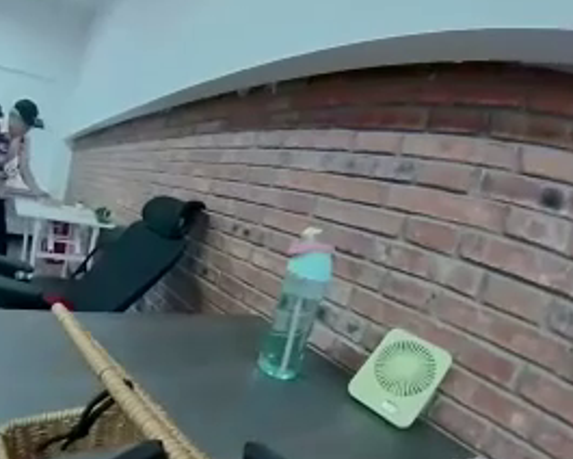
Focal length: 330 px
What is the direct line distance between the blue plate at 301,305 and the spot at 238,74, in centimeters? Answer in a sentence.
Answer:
I can't tell, because I don't see any blue plate.
Where in the image can you see any box?
Answer:
22,442
What distance separates the spot at 318,373 from the camera, in centimeters? Answer in a sentence.
Answer:
From where the picture was taken, the spot at 318,373 is about 64.0 centimetres away.
